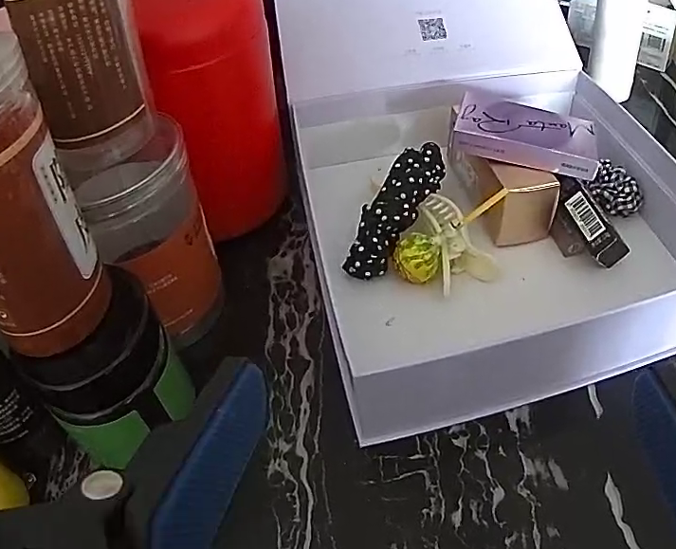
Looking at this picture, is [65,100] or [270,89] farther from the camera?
[270,89]

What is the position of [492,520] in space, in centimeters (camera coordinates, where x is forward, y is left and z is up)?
(23.9, -6.5, -11.2)

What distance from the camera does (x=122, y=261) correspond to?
0.267 meters

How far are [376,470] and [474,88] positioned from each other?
272 mm

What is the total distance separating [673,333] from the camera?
26.4 centimetres

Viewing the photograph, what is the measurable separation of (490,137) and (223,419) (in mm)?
267

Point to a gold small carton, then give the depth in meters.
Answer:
[516,209], 0.325 meters

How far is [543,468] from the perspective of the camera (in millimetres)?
252

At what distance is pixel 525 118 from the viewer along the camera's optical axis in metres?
0.337

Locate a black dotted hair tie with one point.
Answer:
[392, 211]

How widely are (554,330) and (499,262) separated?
10.7cm

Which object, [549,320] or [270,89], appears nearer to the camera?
[549,320]

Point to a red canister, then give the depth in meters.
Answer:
(210, 99), 0.303 meters

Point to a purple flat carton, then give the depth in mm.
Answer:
[526, 136], 324 mm

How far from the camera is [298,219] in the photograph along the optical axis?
0.389m

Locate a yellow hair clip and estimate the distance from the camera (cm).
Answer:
(437,246), 32.0 cm

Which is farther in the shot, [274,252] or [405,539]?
[274,252]

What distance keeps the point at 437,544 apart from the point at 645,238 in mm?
236

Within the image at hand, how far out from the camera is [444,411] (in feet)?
0.875

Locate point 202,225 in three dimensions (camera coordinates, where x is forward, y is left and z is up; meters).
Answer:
(0.300, 0.072, 0.024)

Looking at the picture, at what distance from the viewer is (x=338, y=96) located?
0.383 metres

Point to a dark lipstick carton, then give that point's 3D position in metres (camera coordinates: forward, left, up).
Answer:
(592, 222), at (0.315, -0.147, 0.029)

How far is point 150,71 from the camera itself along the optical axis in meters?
0.283
